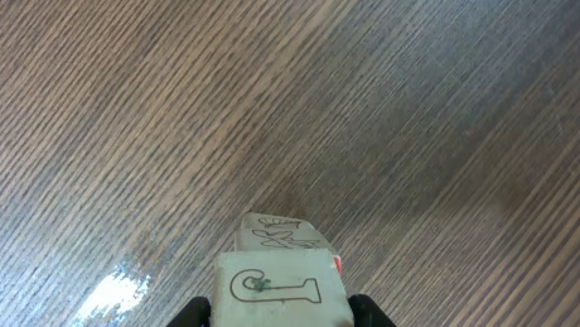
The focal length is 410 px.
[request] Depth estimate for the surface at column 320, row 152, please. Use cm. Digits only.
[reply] 17.5
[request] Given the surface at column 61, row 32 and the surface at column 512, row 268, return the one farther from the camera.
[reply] surface at column 512, row 268
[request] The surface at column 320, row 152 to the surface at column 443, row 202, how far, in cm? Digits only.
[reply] 6.1
